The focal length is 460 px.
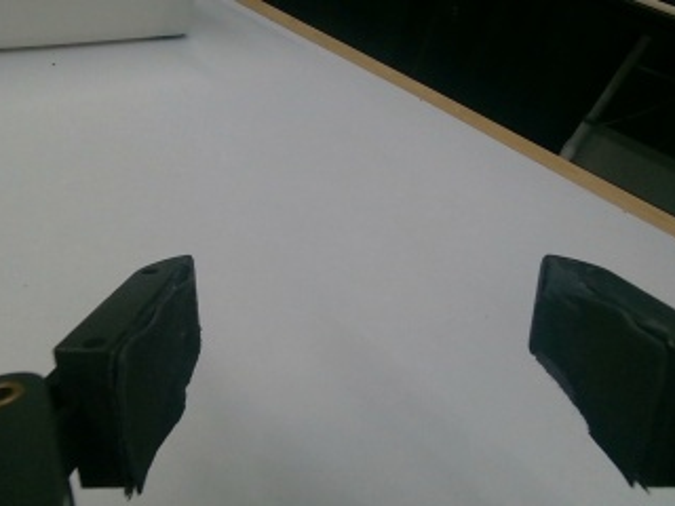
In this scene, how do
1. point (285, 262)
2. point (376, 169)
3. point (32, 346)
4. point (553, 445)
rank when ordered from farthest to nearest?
point (376, 169)
point (285, 262)
point (553, 445)
point (32, 346)

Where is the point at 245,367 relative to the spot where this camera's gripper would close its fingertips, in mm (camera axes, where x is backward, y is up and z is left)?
(-62, -38, 41)

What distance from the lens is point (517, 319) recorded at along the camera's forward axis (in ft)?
0.783

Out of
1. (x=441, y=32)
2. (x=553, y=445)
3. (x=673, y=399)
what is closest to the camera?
(x=673, y=399)

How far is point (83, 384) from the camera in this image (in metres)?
0.061

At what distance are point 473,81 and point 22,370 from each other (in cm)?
178.8

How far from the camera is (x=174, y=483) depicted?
0.454 ft

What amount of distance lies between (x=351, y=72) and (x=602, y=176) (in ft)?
4.740

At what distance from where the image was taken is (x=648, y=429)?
69 millimetres

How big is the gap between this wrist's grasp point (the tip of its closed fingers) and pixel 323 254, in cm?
12.4

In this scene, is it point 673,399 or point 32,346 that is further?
point 32,346

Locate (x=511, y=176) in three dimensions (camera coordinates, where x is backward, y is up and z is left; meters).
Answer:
(-0.362, 0.060, -0.136)

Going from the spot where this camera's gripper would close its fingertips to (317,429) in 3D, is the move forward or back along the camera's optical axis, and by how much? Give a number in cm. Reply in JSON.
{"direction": "forward", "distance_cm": 5.2}

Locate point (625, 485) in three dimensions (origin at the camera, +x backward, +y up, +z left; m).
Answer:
(-0.181, -0.091, -0.112)

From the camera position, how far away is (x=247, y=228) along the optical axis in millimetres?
234

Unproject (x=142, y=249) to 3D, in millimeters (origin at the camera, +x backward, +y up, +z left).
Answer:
(-204, 1, 88)

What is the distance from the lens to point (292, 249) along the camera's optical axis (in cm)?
23.1

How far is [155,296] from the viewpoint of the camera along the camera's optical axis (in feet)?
0.250

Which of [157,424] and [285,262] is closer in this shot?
[157,424]

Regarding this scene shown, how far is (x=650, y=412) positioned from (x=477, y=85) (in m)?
1.843

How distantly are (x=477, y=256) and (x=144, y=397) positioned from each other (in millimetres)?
231

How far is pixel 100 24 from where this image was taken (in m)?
0.333

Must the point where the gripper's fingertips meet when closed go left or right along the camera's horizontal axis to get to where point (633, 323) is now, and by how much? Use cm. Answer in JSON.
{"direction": "right", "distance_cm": 4.0}

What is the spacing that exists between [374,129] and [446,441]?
0.251 meters

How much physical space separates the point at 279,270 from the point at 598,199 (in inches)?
11.31

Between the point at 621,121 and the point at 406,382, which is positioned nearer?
the point at 406,382

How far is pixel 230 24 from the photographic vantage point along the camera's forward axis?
456 mm
